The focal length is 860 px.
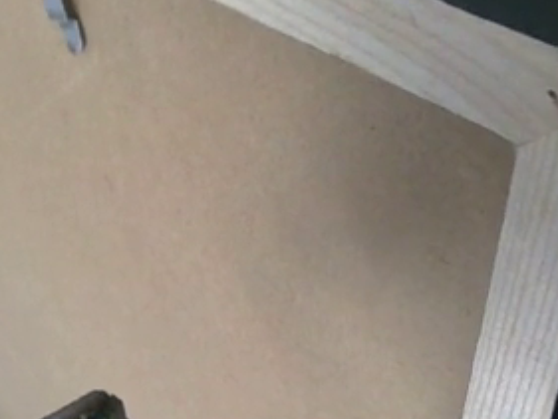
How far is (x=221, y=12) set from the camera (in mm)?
164

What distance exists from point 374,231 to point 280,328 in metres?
0.05

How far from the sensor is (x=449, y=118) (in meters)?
0.13

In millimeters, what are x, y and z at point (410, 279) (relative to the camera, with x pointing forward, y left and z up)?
(155, -24, -13)

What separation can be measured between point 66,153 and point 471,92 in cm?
14.3

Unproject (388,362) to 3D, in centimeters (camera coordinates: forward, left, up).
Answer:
(17.0, -2.2, -3.1)

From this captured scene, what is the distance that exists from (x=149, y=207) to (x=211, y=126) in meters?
0.04

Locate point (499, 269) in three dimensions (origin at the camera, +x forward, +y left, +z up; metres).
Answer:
(0.127, -0.034, -0.009)

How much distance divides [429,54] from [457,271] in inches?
1.59

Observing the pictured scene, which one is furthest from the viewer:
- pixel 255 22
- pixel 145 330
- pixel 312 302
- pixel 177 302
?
pixel 145 330

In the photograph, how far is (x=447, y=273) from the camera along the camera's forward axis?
147mm

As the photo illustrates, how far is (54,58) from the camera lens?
0.22m

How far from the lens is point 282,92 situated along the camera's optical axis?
15.9cm

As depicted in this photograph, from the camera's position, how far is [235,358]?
21.5cm

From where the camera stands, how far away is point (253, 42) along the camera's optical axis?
161 mm

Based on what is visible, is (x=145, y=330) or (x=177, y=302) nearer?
(x=177, y=302)

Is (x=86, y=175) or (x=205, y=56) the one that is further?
(x=86, y=175)

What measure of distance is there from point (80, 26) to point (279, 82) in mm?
65

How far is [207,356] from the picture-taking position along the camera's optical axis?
0.23m

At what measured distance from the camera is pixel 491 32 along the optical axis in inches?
4.37

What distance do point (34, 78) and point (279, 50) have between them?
0.10 meters

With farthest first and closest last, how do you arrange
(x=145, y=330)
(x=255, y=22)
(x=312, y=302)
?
1. (x=145, y=330)
2. (x=312, y=302)
3. (x=255, y=22)

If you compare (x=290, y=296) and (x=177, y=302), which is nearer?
(x=290, y=296)
